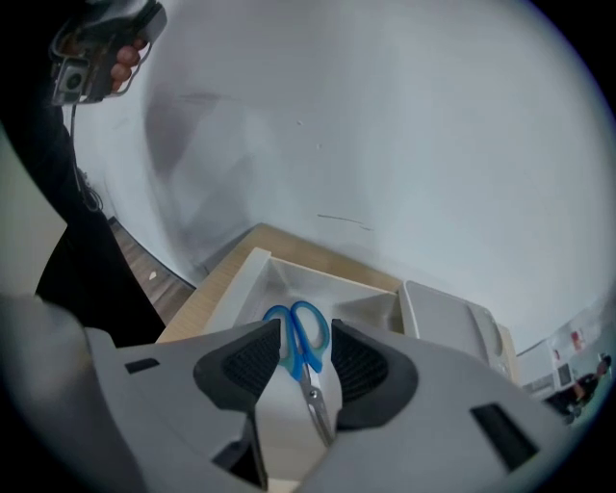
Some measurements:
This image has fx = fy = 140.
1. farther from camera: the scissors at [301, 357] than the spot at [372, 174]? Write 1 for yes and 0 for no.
0
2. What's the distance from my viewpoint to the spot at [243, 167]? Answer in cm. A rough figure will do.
About 22 centimetres from the camera.
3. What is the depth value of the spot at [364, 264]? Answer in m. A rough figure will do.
0.27 metres, roughly.
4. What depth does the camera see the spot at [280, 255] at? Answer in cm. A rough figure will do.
Looks like 23 centimetres.
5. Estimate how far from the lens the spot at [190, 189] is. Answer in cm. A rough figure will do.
Looks like 28 centimetres.
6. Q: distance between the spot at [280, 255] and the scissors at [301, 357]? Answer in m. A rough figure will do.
They're about 0.15 metres apart.
